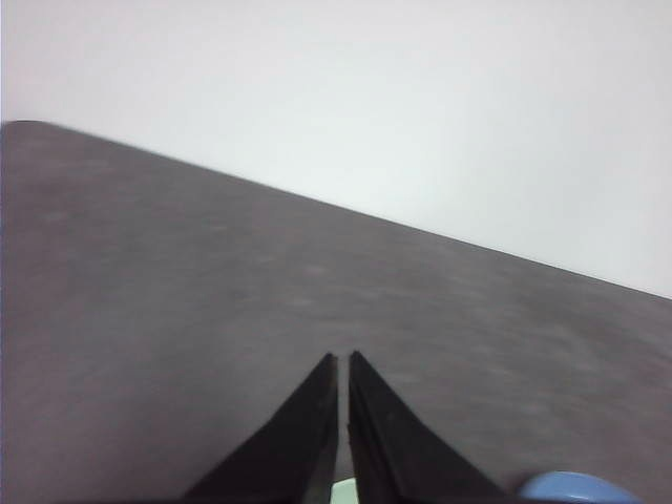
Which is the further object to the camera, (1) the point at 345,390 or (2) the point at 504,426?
(2) the point at 504,426

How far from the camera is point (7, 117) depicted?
67.2cm

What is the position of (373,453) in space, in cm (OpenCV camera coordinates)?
(0.5, 3.4, 8.2)

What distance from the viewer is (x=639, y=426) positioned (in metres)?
0.61

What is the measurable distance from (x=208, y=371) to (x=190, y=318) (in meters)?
0.07

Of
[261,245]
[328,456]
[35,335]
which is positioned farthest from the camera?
[261,245]

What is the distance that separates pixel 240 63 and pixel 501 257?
551mm

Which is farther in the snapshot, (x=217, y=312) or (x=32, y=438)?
(x=217, y=312)

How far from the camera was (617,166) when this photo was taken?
81.4cm

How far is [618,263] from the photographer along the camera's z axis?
93.3 centimetres

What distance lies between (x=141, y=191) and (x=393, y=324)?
1.213 feet

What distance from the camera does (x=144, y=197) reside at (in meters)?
0.62

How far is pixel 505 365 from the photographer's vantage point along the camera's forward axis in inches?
23.88

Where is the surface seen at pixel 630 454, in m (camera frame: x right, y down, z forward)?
(0.333, 0.235, 0.556)

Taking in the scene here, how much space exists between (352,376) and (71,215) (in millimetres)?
536

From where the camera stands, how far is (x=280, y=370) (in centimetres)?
46.5

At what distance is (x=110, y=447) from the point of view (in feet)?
1.14

